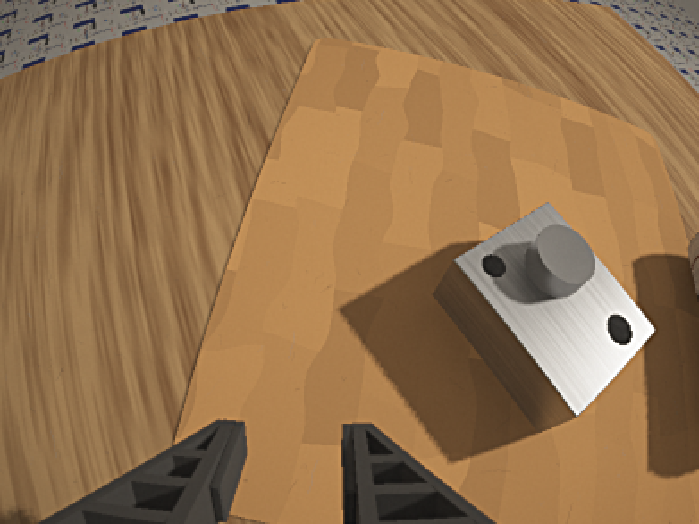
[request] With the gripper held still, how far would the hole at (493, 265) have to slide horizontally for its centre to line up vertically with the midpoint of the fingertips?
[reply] approx. 12 cm
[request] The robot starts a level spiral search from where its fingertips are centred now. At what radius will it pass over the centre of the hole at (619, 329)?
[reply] approx. 16 cm
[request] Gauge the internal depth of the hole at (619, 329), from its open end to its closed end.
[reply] approx. 1 cm
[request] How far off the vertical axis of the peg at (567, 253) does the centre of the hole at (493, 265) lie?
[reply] approx. 3 cm
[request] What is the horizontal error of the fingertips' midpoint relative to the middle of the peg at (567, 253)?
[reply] approx. 15 cm
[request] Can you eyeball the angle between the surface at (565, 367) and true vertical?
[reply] approx. 90 deg
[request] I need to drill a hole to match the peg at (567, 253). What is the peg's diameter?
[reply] approx. 3 cm
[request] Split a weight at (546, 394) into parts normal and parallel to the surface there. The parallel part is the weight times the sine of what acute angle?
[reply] approx. 89 deg
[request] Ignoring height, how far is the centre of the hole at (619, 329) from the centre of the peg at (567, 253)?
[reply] approx. 5 cm
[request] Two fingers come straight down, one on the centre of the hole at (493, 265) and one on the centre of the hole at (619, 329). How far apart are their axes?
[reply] approx. 7 cm
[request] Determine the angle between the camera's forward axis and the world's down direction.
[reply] approx. 32 deg
